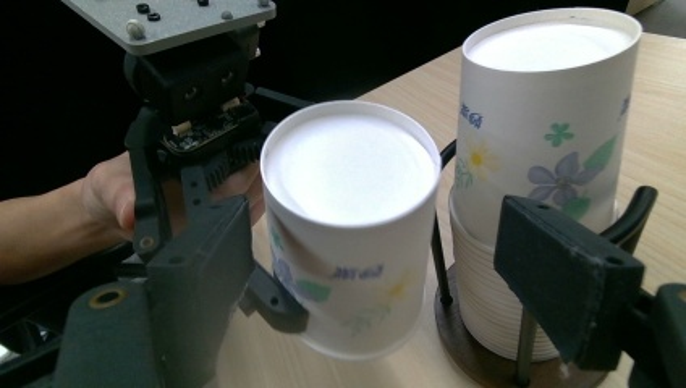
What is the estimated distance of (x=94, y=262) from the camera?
0.368m

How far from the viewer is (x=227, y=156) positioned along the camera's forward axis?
179 millimetres

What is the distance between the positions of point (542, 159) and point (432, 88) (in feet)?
1.269

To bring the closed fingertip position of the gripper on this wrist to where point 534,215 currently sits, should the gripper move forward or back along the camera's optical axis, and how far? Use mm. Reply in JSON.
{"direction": "back", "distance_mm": 31}

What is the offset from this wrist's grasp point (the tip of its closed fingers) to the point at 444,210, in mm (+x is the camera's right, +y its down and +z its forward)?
(84, 9, 208)

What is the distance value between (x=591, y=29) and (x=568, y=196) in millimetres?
62

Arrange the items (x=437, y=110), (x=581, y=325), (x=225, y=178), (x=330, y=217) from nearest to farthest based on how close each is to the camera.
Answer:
1. (x=581, y=325)
2. (x=330, y=217)
3. (x=225, y=178)
4. (x=437, y=110)

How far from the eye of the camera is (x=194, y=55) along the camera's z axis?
15.5 cm

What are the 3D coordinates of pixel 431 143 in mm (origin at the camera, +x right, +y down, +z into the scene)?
(28, -16, 110)

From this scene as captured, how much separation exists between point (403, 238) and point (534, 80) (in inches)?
2.58

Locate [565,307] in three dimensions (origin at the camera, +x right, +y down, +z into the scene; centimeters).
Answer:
(4.5, 2.3, 7.1)

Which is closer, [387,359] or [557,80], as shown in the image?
[557,80]

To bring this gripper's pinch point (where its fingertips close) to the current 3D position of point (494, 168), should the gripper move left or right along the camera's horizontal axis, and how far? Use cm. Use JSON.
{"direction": "right", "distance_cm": 4.8}

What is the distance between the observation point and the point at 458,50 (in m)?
0.539

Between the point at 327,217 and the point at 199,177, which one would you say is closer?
the point at 327,217

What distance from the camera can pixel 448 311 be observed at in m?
0.241

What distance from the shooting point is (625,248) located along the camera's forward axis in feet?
0.533

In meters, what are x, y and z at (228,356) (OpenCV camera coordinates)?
(-0.090, 0.129, 0.276)

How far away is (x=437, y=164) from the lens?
0.105 metres

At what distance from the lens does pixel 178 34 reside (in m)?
0.139

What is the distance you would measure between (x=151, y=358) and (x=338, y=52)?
3.393 feet

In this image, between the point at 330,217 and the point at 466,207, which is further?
the point at 466,207

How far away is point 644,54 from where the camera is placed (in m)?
0.405

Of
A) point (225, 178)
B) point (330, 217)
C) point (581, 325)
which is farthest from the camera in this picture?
point (225, 178)

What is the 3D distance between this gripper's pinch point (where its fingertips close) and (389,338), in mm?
53

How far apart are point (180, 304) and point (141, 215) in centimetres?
9.6

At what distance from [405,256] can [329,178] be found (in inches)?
1.29
